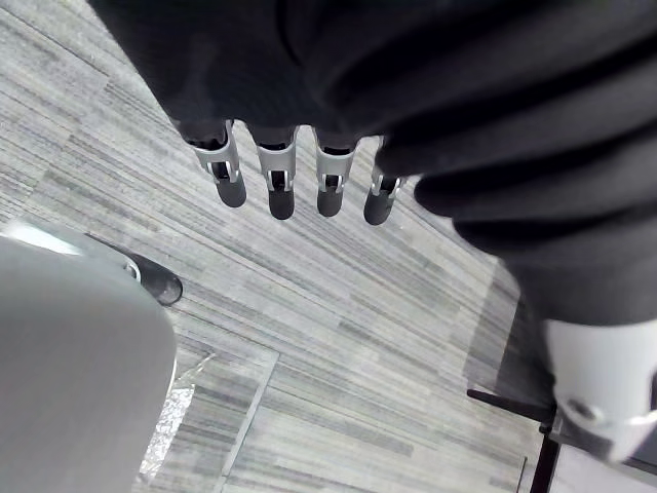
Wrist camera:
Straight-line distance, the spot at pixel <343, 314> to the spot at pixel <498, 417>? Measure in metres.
0.62 metres or so.

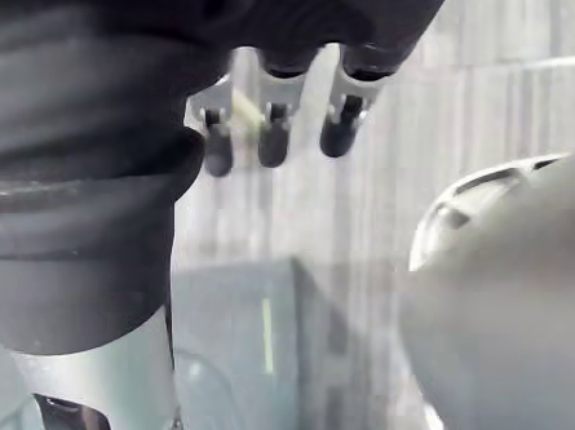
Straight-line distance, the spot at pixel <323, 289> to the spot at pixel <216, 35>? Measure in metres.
0.59 metres or so.

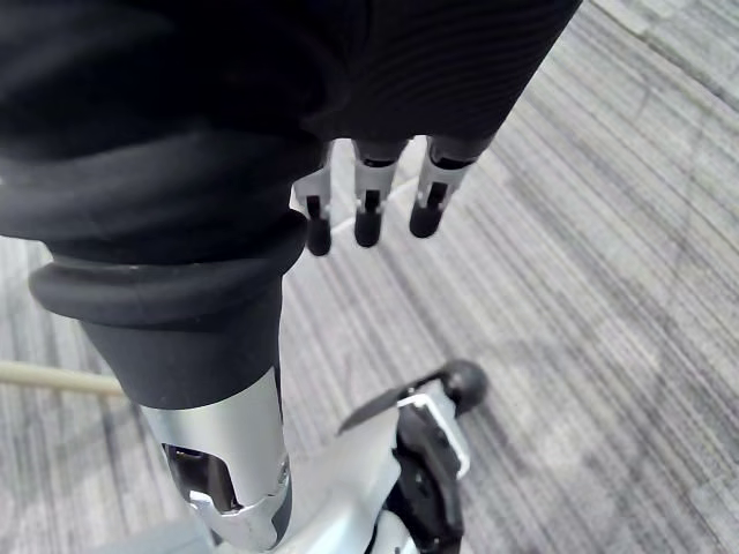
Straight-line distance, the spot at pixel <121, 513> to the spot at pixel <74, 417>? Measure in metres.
0.19 metres or so.

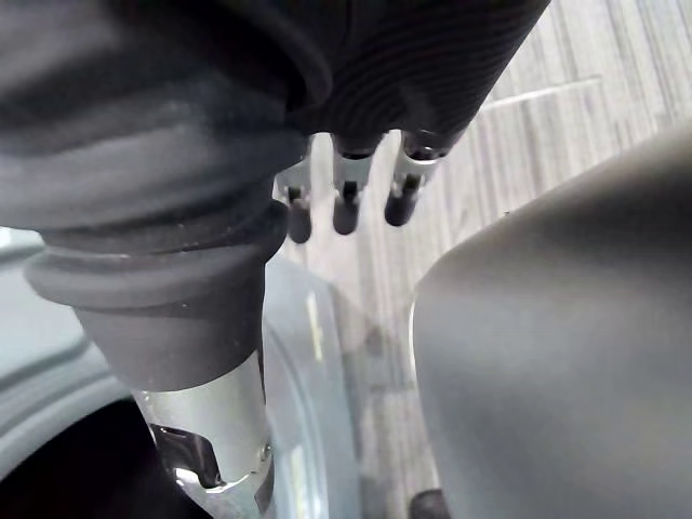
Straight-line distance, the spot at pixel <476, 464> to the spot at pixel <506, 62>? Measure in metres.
0.09 metres or so.

